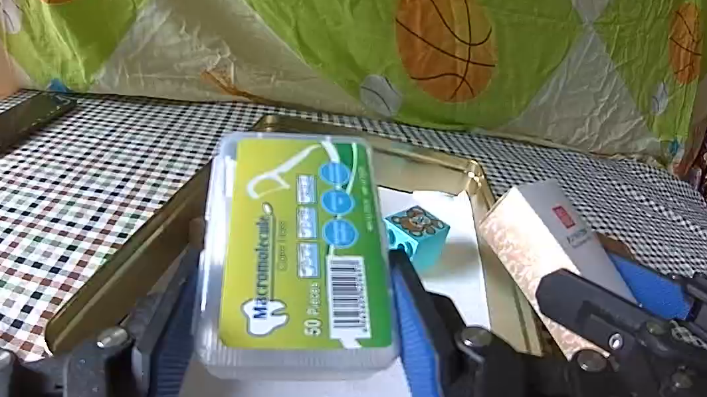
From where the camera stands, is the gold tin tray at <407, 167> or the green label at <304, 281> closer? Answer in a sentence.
Of the gold tin tray at <407, 167> and the green label at <304, 281>, the lower depth value goes to the green label.
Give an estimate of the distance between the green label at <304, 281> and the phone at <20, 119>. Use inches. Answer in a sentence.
The distance from the green label at <304, 281> to the phone at <20, 119> is 16.7 in.
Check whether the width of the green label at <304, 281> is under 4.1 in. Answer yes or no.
yes
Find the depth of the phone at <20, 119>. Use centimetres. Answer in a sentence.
The phone at <20, 119> has a depth from the camera of 38.0 cm.
